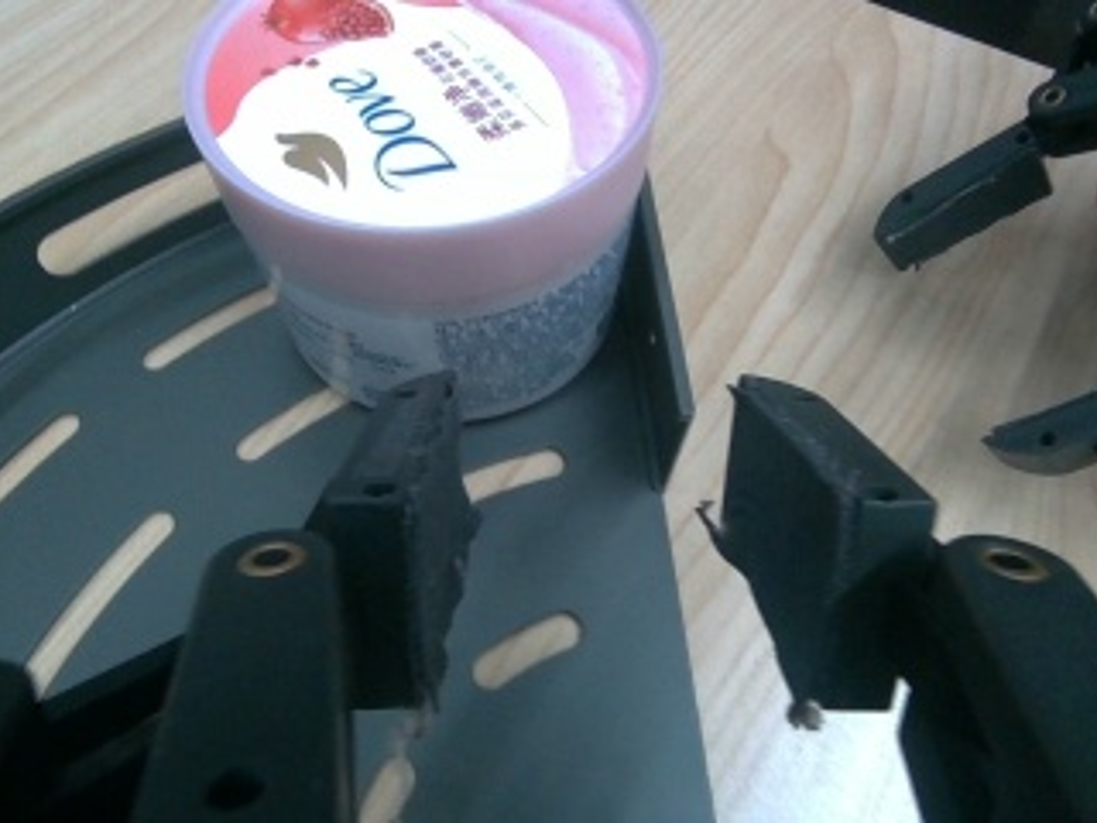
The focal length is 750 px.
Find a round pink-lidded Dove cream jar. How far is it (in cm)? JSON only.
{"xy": [419, 128], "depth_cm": 14.0}
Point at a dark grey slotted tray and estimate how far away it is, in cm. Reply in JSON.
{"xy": [567, 745], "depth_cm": 15.3}
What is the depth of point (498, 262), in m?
0.138
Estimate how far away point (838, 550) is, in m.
0.076
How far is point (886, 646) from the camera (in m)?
0.078
